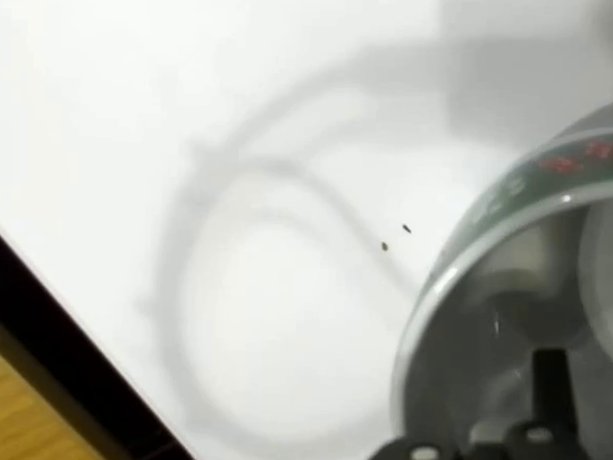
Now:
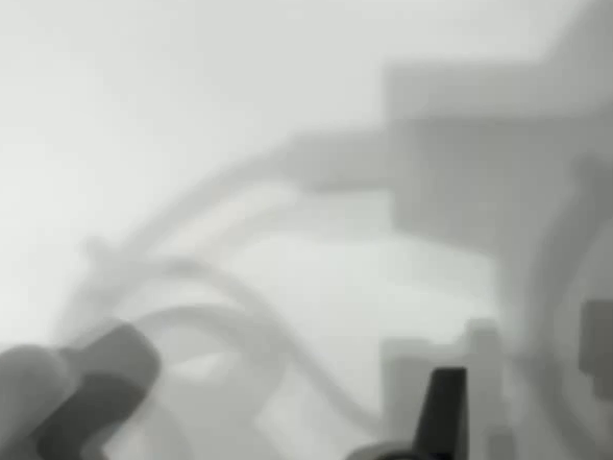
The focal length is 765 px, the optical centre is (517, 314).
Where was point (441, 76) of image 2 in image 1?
out of view
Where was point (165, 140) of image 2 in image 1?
out of view
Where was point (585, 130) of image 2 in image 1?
out of view
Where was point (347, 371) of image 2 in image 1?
out of view
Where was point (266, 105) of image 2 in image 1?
out of view
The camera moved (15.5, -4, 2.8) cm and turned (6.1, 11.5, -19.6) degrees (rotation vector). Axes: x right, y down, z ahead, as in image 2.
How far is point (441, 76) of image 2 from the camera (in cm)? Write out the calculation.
In image 1: out of view, so can't triangulate
Depth by eye ≈ 19.4 cm
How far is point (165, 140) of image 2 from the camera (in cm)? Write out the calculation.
In image 1: out of view, so can't triangulate
Depth by eye ≈ 19.9 cm
